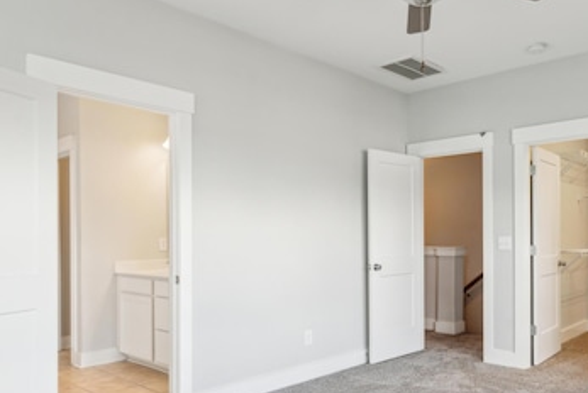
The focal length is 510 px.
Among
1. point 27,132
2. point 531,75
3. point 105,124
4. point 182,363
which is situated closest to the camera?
point 27,132

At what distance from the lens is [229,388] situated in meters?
3.67

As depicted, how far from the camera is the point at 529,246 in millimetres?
4351

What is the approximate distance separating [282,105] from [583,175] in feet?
13.8

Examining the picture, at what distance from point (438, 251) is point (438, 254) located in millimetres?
50

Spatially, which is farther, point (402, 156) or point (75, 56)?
point (402, 156)

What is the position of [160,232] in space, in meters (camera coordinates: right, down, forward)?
(-1.36, 0.40, 5.56)

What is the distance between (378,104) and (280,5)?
72.5 inches

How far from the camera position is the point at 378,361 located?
4631mm

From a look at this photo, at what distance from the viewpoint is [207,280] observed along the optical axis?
11.9ft

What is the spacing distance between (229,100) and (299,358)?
211cm

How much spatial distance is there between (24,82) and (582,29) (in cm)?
359

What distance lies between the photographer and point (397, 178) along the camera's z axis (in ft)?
16.4

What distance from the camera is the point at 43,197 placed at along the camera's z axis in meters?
2.90

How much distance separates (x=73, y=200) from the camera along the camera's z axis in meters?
5.09

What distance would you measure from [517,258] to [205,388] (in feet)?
9.37

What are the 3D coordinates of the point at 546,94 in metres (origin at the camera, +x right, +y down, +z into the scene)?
(2.20, -0.89, 4.25)

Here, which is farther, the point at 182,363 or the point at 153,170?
the point at 153,170

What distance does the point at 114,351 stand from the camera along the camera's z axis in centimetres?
506

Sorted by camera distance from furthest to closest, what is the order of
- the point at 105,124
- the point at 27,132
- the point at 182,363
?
the point at 105,124 → the point at 182,363 → the point at 27,132

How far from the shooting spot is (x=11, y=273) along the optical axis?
2.74 metres

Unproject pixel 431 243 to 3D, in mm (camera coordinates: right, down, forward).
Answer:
(1914, 652, 6824)

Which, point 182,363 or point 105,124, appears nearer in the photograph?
point 182,363
